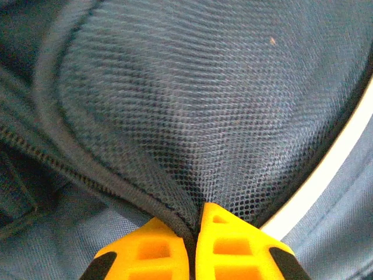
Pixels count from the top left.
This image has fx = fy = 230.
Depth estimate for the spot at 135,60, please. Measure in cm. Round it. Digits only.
8
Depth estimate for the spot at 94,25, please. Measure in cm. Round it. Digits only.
7
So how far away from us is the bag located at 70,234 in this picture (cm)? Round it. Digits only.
11
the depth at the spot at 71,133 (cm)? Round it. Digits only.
7
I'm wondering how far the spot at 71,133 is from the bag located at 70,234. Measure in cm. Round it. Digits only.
6
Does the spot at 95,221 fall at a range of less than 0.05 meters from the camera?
No
